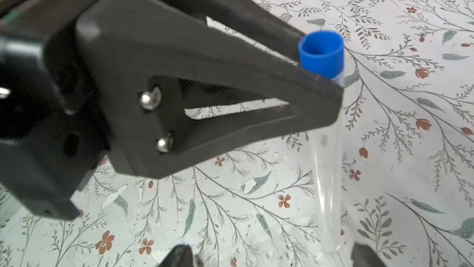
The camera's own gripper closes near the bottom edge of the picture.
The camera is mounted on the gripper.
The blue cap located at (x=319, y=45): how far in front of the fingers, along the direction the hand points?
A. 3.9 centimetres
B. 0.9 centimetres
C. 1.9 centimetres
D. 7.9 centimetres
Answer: A
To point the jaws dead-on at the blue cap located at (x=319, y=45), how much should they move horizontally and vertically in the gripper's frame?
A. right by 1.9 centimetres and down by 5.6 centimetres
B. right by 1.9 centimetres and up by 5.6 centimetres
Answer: B
